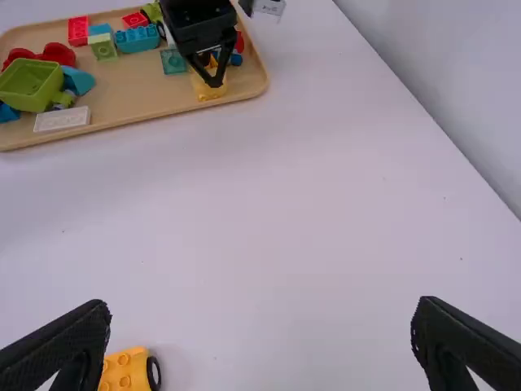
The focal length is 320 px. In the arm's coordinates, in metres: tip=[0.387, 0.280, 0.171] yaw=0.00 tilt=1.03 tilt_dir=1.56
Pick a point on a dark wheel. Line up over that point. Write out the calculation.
Dark wheel: at (152, 364)
Spot straight below the gripper: (263, 373)
Offset right in the picture ~ -0.095 m
Offset up in the picture ~ 0.006 m
Picture right, in the arm's axes = (cos(yaw), sin(yaw)) = (cos(0.00), sin(0.00)) = (1.000, 0.000)
Picture up, in the arm's axes = (-sin(yaw), cos(yaw)) = (0.000, 1.000)
Move = offset right * picture right + offset up * picture up = -0.095 * (1.000, 0.000) + 0.006 * (0.000, 1.000) = (-0.095, 0.006) m
New position = tip + move = (0.387, 0.280) + (-0.095, 0.006) = (0.292, 0.286) m
Distance to move = sqrt((-0.095)**2 + 0.006**2) = 0.095 m
Already lined up (within 0.02 m)? 0.095 >= 0.02, so no
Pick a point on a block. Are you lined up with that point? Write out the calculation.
Block: at (51, 121)
Spot straight below the gripper: (263, 373)
Offset right in the picture ~ -0.266 m
Offset up in the picture ~ 0.279 m
Picture right, in the arm's axes = (cos(yaw), sin(yaw)) = (cos(0.00), sin(0.00)) = (1.000, 0.000)
Picture up, in the arm's axes = (-sin(yaw), cos(yaw)) = (0.000, 1.000)
Move = offset right * picture right + offset up * picture up = -0.266 * (1.000, 0.000) + 0.279 * (0.000, 1.000) = (-0.266, 0.279) m
New position = tip + move = (0.387, 0.280) + (-0.266, 0.279) = (0.121, 0.559) m
Distance to move = sqrt((-0.266)**2 + 0.279**2) = 0.385 m
Lined up (within 0.02 m)? 0.385 >= 0.02, so no
